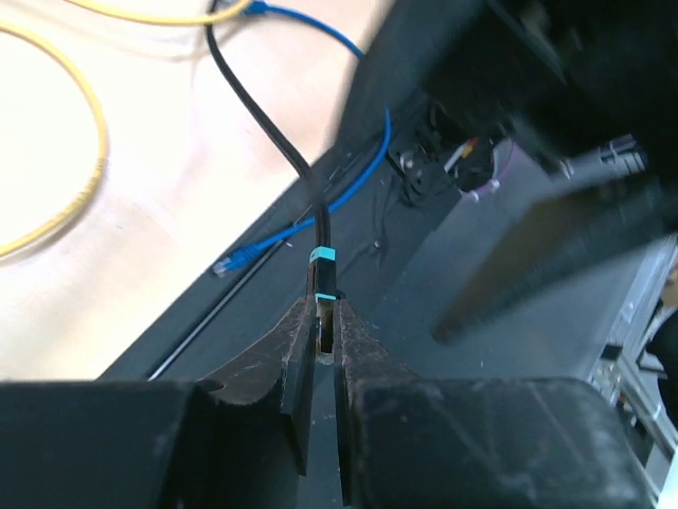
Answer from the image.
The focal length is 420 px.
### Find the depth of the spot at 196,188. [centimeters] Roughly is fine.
approximately 36 centimeters

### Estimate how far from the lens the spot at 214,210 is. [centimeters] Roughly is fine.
approximately 37 centimeters

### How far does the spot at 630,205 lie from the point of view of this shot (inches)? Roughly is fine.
approximately 5 inches

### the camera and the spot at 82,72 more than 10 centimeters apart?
yes

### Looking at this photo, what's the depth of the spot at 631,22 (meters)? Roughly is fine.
approximately 0.11 meters

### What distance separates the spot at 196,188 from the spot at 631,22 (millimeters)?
approximately 321 millimeters

